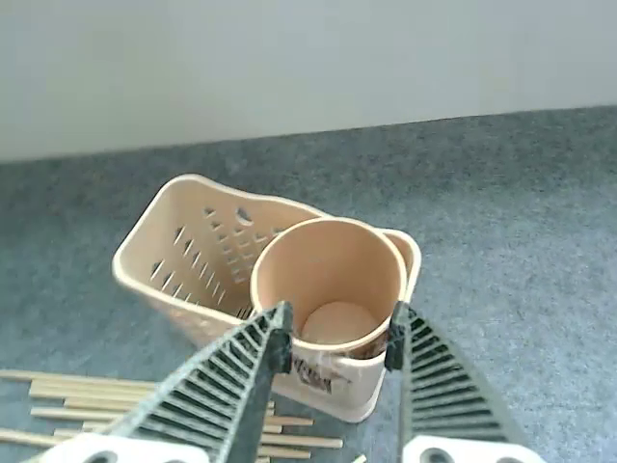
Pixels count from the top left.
Of point (220, 250) and point (241, 15), which has the smaller depth?
That's point (220, 250).
Camera distance of point (453, 87) (cm)? A rough figure will do.
46 centimetres or so.
i need the depth for point (442, 70)
[cm] A rough figure will do.
Estimated at 44 centimetres.
Checking: how far is point (320, 246) from my camera right now (cm)? A rough figure will do.
I'd estimate 23 centimetres.
In this image, which is closer: point (170, 132) or point (588, 371)?
The nearer one is point (588, 371).
